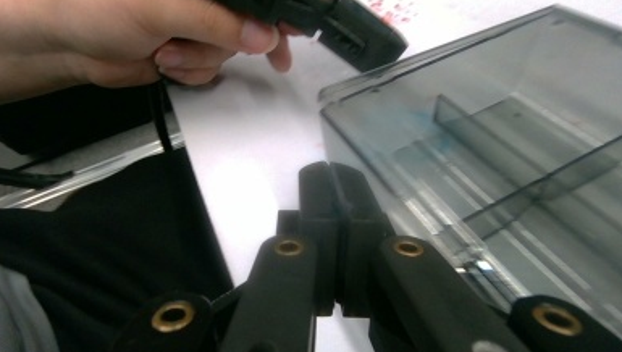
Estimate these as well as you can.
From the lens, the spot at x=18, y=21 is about 0.190 m away.
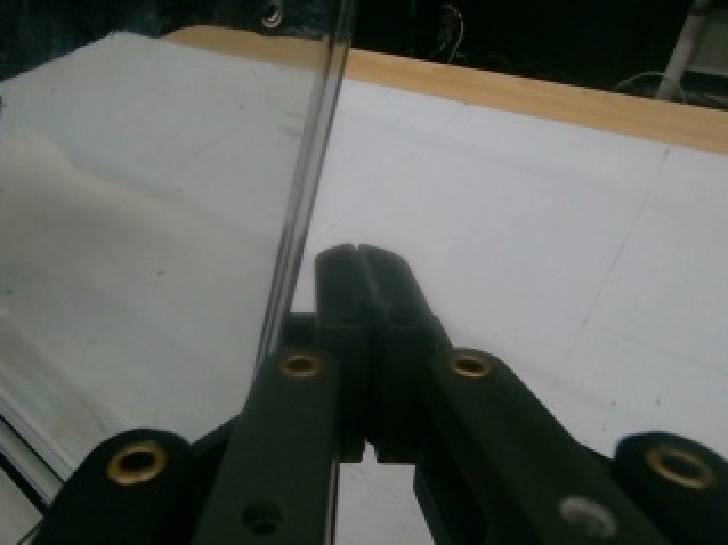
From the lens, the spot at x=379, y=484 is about 0.156 m away.
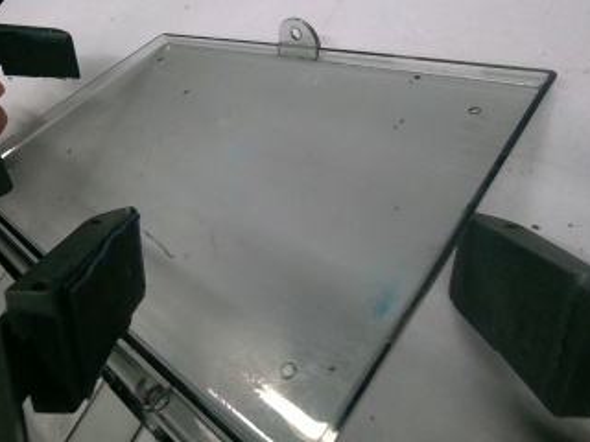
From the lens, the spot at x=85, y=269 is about 0.069 m away.
